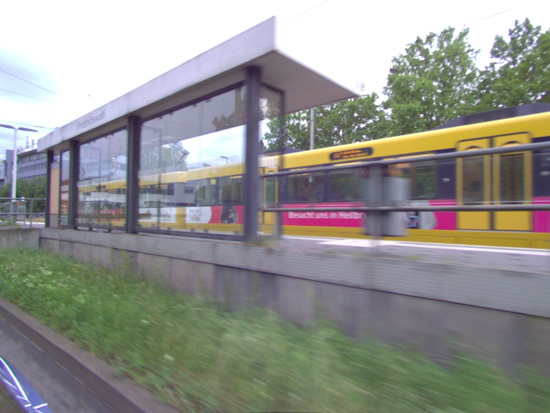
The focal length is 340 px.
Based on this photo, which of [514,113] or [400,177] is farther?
[514,113]

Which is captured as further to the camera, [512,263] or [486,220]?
[486,220]

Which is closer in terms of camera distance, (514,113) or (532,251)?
(532,251)

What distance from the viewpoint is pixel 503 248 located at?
12.6 feet

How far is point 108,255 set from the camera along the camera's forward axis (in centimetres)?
731

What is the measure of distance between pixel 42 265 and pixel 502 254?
863 centimetres

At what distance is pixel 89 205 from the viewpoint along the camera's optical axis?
8454mm

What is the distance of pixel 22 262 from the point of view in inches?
315

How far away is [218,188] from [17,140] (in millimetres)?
8493

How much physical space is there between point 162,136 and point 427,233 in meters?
6.93

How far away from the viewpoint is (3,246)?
10351mm

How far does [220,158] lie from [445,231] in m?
5.86

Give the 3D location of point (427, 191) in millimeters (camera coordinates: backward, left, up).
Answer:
(-8333, -3761, 366)

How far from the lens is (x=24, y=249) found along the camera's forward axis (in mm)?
10069

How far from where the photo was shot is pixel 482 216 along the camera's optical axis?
7.51 m

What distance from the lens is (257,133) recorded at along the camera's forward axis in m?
4.45

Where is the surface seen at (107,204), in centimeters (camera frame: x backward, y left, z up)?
(-780, 375, 4)

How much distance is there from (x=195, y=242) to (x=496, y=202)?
3789 millimetres

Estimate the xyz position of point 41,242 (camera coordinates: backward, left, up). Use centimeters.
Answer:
(-1090, 727, -108)

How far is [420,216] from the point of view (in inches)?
332

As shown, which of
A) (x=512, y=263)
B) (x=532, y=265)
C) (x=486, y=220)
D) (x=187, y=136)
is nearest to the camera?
(x=532, y=265)

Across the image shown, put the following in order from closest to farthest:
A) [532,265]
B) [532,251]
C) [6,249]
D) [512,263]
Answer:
[532,265]
[512,263]
[532,251]
[6,249]

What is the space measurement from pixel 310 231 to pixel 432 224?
377cm
